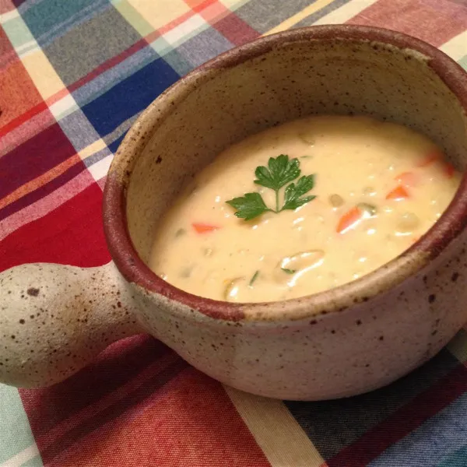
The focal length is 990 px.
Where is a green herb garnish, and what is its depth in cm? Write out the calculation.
Position in the image: (275, 183)
Opposite edges: (235, 212), (314, 175)
Size in pixels = √((314 − 235)² + (212 − 175)²) = 87 px
Real size ≈ 3.2 cm
Depth = focal length × real size ÷ size in pixels = 990 × 3.2 ÷ 87 = 36.4 cm
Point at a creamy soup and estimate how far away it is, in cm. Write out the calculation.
Position in the image: (304, 216)
Opposite edges: (150, 261), (447, 163)
Size in pixels = √((447 − 150)² + (261 − 163)²) = 313 px
Real size ≈ 11.1 cm
Depth = focal length × real size ÷ size in pixels = 990 × 11.1 ÷ 313 = 35.1 cm
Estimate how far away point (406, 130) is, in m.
0.368
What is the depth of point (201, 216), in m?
0.367
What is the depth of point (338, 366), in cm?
29.6
